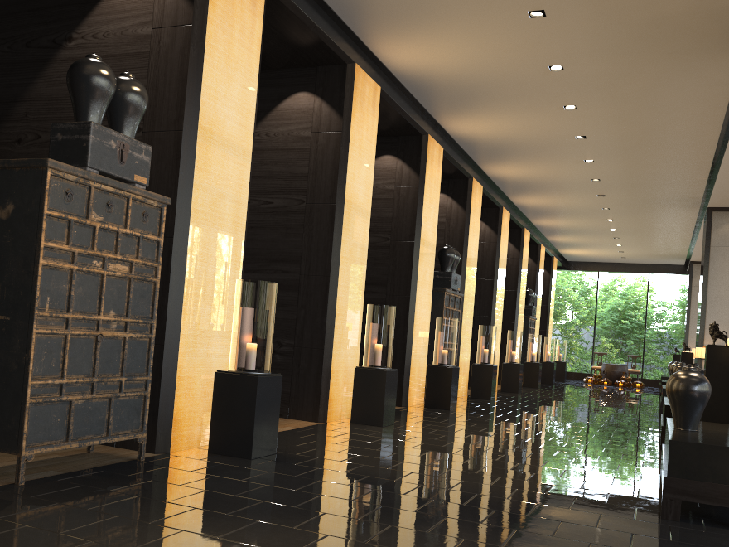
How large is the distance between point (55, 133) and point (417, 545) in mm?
3367

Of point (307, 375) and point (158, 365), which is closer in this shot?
point (158, 365)

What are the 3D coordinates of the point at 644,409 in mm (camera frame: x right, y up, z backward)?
(5525, -2692, -14519)

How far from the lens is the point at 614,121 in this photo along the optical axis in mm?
10829

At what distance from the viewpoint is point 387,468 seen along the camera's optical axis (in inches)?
224

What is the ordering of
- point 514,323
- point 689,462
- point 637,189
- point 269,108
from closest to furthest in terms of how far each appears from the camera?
point 689,462 < point 269,108 < point 637,189 < point 514,323

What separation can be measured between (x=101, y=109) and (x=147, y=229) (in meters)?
0.88

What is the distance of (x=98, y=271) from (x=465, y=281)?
990 cm

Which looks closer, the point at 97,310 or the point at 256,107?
the point at 97,310

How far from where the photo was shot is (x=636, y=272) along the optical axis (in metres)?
26.8

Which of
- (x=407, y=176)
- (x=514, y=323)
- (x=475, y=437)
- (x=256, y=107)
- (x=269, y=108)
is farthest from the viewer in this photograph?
(x=514, y=323)

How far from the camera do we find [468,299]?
1423 cm

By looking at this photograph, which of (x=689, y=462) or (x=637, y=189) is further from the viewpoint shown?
(x=637, y=189)

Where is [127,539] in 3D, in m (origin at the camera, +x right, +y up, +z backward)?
(-1.10, -1.23, -3.30)

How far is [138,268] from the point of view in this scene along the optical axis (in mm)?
5118

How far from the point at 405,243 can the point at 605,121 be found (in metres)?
3.36

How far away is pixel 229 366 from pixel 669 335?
31474 millimetres

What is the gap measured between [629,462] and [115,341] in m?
5.00

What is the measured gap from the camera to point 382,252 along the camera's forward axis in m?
11.3

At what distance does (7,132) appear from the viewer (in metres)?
6.42

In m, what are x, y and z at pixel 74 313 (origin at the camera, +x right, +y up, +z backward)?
(-1.82, -0.25, -4.55)

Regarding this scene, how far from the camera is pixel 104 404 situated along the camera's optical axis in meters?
4.83

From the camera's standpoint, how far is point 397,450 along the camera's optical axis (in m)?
6.67
